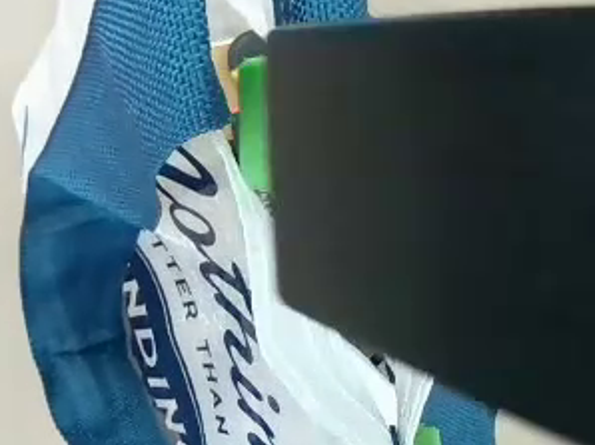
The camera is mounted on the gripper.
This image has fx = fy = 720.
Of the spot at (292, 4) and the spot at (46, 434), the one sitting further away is the spot at (46, 434).
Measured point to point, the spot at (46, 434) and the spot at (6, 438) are 2 cm apart.
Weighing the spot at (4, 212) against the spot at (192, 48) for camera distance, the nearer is the spot at (192, 48).
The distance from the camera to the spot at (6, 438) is 36 cm.
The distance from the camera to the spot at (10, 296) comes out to 36 cm.
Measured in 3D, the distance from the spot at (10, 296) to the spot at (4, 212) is 4 cm.
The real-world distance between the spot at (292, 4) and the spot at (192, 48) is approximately 2 cm.
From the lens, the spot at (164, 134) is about 13 cm away.
